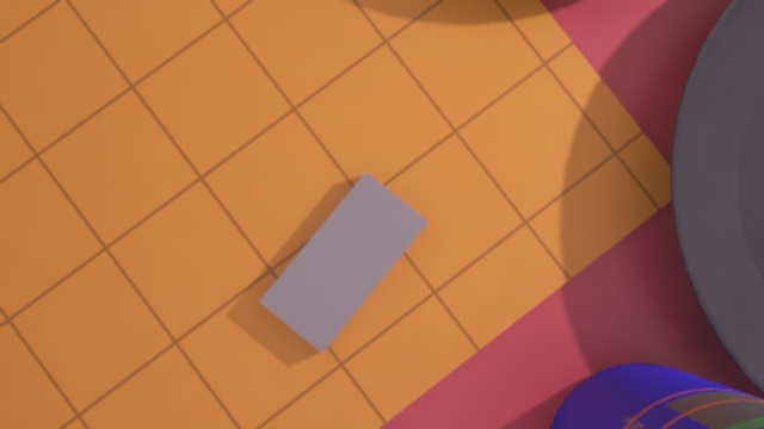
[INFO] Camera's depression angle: 86°
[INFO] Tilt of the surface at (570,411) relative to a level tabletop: 90°
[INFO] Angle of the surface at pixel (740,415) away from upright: 0°
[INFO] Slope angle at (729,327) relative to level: 33°
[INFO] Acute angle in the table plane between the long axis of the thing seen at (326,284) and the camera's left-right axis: 51°
